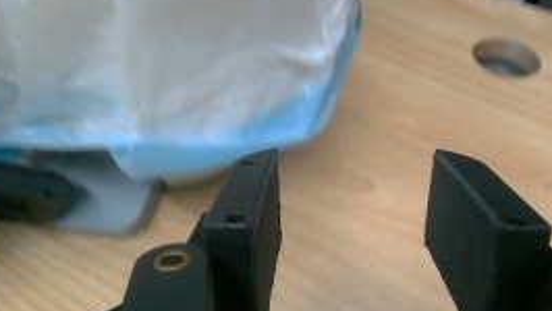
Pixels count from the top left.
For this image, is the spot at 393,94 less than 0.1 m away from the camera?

no

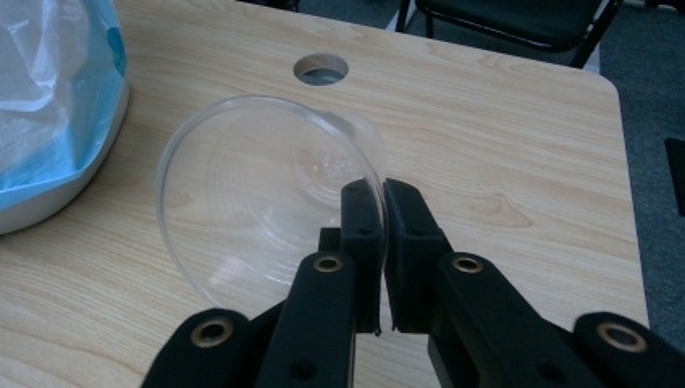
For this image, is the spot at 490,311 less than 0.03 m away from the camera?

no

